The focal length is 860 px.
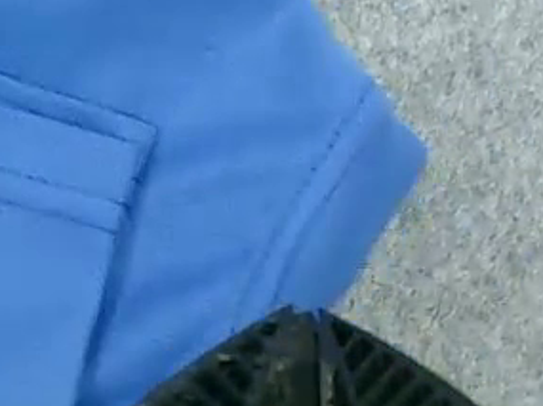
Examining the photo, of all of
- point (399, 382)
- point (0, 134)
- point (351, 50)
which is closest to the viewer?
point (399, 382)

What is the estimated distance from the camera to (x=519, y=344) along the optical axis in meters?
0.264

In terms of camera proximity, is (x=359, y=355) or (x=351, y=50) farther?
(x=351, y=50)

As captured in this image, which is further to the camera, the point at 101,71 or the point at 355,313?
the point at 355,313

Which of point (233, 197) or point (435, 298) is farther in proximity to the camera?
point (435, 298)

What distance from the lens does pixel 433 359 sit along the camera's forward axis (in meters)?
0.250

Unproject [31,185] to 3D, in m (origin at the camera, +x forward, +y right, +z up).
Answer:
(0.188, -0.049, 0.003)

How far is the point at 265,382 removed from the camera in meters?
0.114

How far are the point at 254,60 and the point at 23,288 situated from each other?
0.071 m

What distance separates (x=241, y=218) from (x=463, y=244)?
0.079 m

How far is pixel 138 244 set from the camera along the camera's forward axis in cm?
19.8

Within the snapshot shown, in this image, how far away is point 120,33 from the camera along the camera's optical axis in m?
0.193

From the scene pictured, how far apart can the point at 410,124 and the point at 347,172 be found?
0.039m

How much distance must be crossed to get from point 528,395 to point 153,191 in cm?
14.4

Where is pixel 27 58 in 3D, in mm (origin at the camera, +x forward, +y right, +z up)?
(188, -50, 30)

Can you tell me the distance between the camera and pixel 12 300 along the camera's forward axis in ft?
0.616

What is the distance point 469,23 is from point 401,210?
0.057 metres

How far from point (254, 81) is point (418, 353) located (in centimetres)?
9.7

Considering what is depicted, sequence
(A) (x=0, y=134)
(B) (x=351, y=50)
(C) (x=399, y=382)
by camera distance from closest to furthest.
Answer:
1. (C) (x=399, y=382)
2. (A) (x=0, y=134)
3. (B) (x=351, y=50)

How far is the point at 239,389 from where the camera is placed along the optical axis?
0.115 m

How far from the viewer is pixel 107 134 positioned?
194 mm

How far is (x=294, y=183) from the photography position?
8.18 inches

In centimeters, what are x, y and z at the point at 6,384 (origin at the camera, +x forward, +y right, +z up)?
(18.7, -5.4, -3.8)
